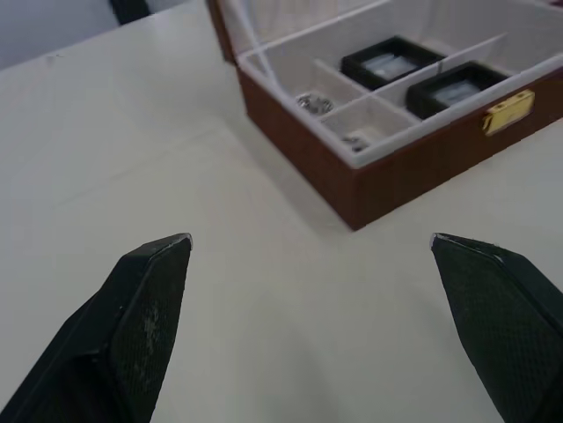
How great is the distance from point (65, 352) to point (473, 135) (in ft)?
0.783

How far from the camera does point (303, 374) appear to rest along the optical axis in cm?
17.4

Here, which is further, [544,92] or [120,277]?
[544,92]

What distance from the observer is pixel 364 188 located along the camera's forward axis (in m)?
0.201

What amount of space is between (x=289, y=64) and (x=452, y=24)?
0.559ft

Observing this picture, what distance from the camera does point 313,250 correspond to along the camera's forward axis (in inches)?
8.78

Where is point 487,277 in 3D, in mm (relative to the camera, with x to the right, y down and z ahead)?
(45, 14, 75)

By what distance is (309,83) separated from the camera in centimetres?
32.4

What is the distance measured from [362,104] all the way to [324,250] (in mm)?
125

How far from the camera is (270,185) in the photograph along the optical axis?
0.270 metres

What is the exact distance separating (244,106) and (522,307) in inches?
11.72

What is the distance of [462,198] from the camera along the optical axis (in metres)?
0.229

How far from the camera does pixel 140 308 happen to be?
0.065 metres

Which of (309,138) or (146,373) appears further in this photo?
(309,138)

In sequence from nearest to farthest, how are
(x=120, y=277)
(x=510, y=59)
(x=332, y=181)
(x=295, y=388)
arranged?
(x=120, y=277) < (x=295, y=388) < (x=332, y=181) < (x=510, y=59)

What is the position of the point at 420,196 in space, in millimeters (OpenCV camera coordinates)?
(95, -10, 236)

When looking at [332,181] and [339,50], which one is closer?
[332,181]

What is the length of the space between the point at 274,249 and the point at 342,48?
0.686 ft

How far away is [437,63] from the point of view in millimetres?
288

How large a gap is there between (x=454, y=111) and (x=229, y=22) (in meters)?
0.197

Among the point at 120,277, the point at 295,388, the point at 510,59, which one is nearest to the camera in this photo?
the point at 120,277

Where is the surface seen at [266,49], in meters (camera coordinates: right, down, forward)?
(-0.011, -0.135, 0.290)

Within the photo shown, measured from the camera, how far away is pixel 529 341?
6.3 cm
